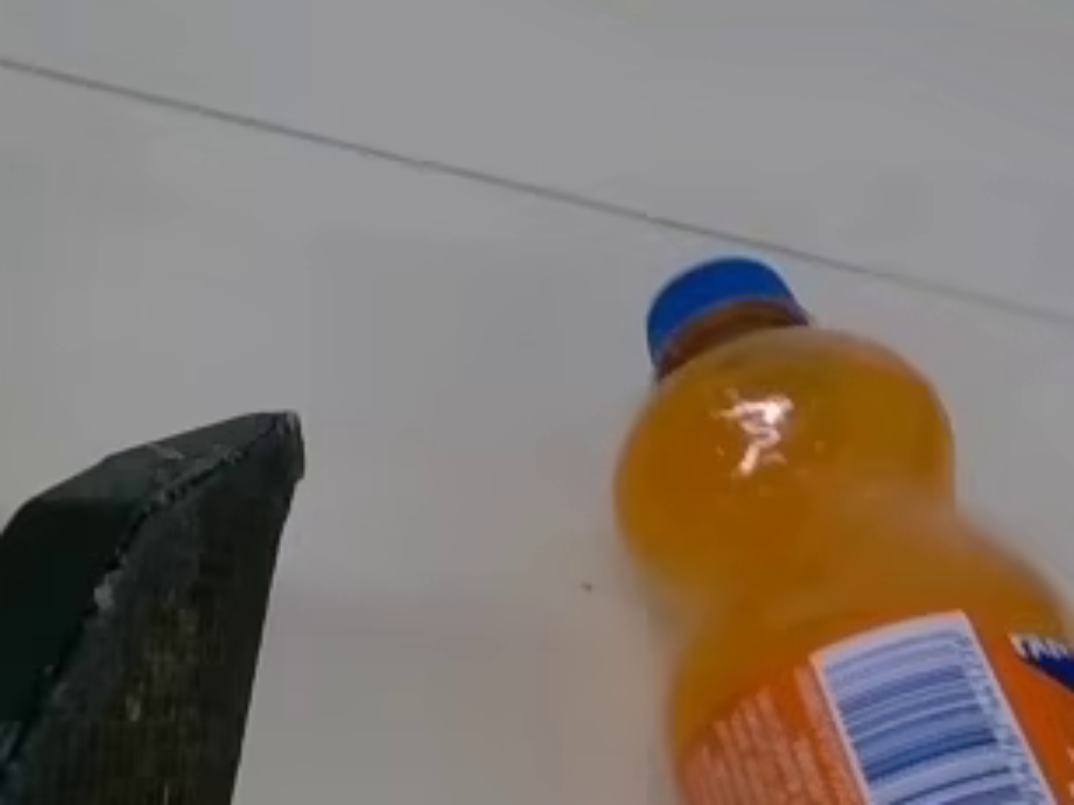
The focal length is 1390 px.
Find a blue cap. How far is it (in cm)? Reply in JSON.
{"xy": [711, 285], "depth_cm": 23.9}
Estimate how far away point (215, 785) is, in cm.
8.4
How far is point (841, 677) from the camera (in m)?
0.166
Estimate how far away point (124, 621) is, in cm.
7.1
